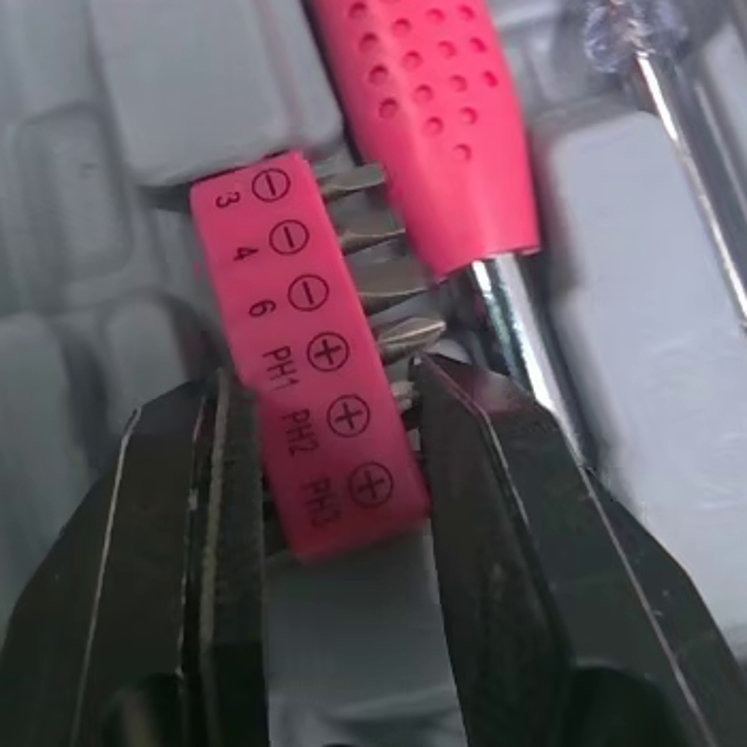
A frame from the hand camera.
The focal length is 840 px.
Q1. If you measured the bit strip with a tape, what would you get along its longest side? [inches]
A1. 1.9

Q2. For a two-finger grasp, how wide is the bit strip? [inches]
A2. 0.6

